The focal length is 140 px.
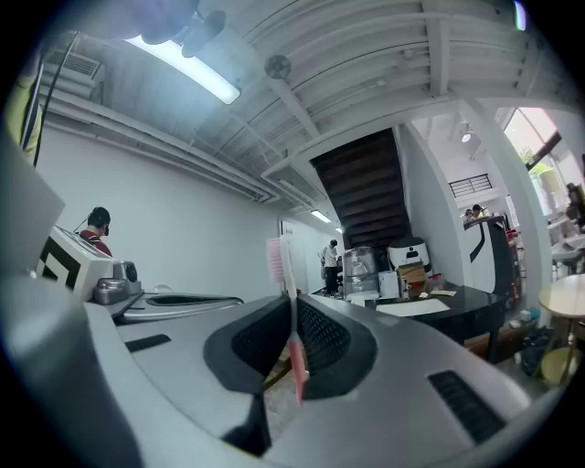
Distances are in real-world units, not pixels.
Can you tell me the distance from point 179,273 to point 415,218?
3741 mm

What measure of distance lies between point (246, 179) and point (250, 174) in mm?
371

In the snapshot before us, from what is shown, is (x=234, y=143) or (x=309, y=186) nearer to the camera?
(x=234, y=143)

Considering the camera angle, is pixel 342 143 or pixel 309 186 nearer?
pixel 342 143

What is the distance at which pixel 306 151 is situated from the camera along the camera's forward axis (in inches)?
69.43

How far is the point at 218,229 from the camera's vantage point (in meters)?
2.073

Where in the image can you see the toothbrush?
(292, 316)

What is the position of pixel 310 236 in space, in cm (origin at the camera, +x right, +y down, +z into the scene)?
(49.7, 17.9, 445.1)

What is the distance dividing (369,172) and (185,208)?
2926 millimetres

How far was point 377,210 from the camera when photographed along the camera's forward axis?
2.514 meters

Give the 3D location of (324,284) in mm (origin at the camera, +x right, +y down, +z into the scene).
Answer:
(1005, 1872, 4547)

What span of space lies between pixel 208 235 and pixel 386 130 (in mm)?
3012

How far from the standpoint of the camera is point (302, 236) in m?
3.799

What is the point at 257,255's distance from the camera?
259.9 centimetres

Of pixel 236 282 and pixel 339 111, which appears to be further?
pixel 236 282

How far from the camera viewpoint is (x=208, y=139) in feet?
5.165

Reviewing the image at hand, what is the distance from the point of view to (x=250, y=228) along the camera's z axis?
2611 millimetres

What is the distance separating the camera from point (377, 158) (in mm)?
1787
